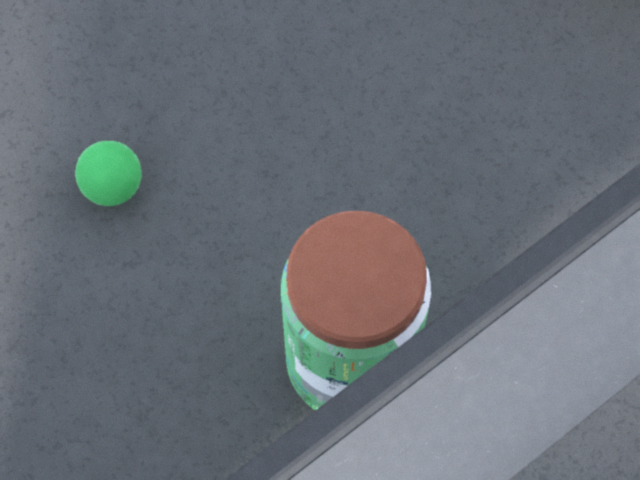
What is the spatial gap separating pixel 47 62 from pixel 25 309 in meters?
0.17

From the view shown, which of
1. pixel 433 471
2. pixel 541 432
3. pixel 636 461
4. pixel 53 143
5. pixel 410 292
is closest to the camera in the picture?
pixel 433 471

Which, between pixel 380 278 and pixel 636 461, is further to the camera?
pixel 636 461

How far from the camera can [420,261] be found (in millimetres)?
742

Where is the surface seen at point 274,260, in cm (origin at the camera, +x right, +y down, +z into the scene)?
(-2.8, 1.2, 89.4)

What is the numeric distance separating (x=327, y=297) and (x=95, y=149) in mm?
218

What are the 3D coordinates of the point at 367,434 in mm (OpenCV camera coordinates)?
(13, 52, 391)

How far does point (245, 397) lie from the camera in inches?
33.89

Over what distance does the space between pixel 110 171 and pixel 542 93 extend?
0.28m

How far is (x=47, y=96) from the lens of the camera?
938 millimetres

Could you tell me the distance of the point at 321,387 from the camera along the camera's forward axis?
80.3cm

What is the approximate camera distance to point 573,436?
85.1cm

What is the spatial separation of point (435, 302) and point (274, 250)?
10.3 centimetres

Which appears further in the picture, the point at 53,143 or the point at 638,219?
the point at 53,143

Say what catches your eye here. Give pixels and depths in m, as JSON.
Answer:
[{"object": "jar", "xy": [349, 300], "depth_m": 0.734}]

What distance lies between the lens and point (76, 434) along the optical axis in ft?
2.80

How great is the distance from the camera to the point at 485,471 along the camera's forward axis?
0.61 metres

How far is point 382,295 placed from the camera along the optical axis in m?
0.73
